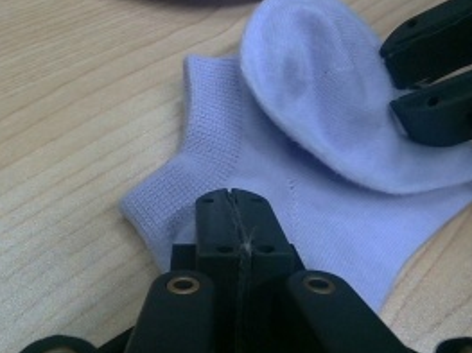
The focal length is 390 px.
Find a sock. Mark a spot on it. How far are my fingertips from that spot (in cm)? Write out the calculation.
Where the fingertips would meet: pixel (225, 237), depth ≈ 11.4 cm
Sock: pixel (293, 137), depth ≈ 10.5 cm
Forward = object depth − fingertip depth = 10.5 − 11.4 = -0.9 cm
Right of the fingertips ≈ 1.8 cm
Down from the fingertips ≈ -2.8 cm
Distance = √(forward² + right² + down²) = √((-0.9)² + 1.8² + (-2.8)²) = 3.4 cm
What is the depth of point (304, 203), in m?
0.105
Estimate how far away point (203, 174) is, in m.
0.103
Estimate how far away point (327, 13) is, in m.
0.126
